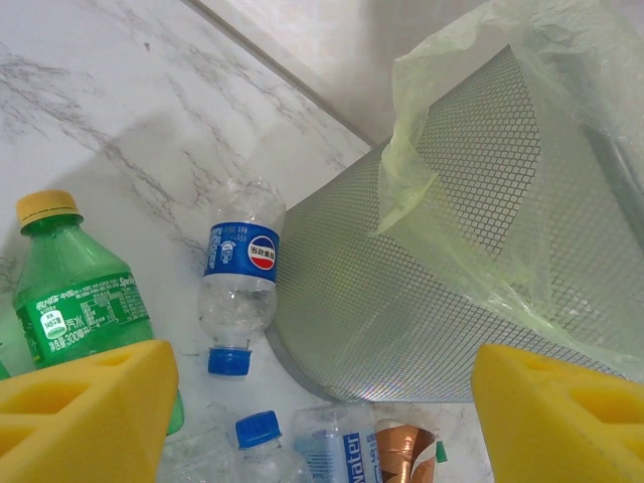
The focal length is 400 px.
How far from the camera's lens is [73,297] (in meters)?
0.206

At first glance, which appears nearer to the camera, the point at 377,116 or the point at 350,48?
the point at 350,48

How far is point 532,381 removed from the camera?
72mm

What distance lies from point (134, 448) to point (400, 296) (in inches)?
7.40

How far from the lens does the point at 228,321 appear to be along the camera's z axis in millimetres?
295

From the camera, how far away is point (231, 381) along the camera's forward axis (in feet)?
1.025

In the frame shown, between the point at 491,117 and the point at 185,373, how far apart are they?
0.261 meters

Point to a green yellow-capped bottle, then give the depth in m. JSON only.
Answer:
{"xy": [74, 302], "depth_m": 0.205}

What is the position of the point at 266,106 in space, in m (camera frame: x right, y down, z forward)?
(-0.064, -0.157, 0.461)

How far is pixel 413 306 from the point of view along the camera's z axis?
0.240 metres

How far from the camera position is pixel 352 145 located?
56.2cm

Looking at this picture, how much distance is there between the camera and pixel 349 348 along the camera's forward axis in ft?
0.954

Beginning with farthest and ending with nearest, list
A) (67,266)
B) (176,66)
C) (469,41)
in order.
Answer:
1. (176,66)
2. (67,266)
3. (469,41)

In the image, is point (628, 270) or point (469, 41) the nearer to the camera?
point (628, 270)

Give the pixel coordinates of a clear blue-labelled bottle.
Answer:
(239, 272)

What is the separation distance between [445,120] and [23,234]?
0.250 meters

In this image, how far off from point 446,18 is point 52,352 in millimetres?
499

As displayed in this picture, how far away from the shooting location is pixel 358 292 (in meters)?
0.267

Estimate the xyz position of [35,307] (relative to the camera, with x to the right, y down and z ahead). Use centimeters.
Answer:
(-14.8, 3.5, 20.2)
